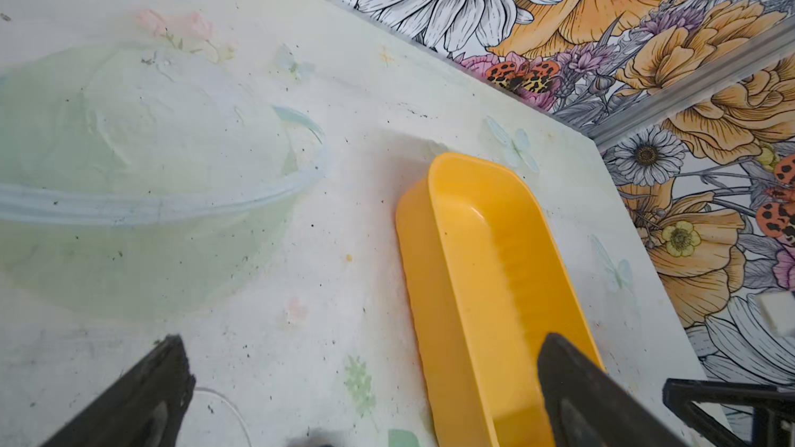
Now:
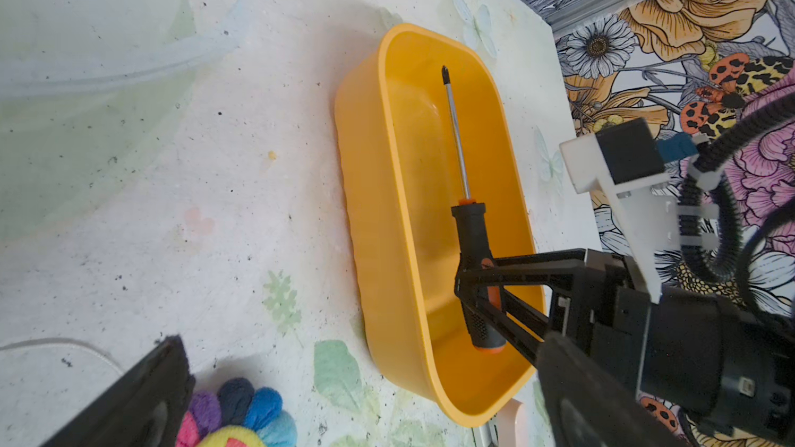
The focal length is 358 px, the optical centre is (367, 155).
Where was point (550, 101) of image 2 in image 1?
[606, 210]
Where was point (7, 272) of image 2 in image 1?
[182, 334]
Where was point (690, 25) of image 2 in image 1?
[737, 129]
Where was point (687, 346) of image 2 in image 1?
moved
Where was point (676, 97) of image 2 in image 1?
[746, 200]
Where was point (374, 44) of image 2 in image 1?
[424, 168]
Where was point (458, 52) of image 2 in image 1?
[496, 171]
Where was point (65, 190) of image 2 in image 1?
[217, 279]
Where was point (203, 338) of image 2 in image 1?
[300, 407]
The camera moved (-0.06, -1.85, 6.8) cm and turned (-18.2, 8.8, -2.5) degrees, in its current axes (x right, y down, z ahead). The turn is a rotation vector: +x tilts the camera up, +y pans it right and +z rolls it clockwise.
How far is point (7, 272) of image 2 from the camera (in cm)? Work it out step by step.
Same point in image 1: (182, 334)
Lens distortion: small, but non-square pixels can throw off triangulation
Depth by eye ≈ 14.3 cm
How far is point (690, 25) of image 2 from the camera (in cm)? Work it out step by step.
Same point in image 1: (737, 129)
Lens distortion: small, but non-square pixels can throw off triangulation
Depth by eye ≈ 64.7 cm
